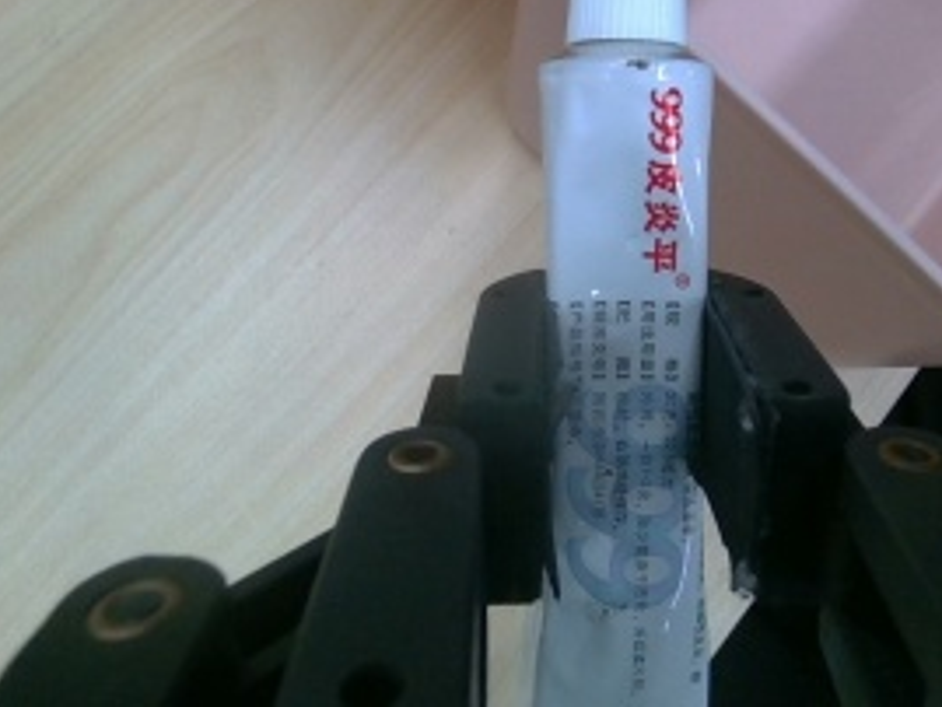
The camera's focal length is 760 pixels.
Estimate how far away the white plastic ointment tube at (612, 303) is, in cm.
9.4
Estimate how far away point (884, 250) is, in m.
0.15
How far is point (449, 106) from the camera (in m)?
0.27
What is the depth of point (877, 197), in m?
0.28
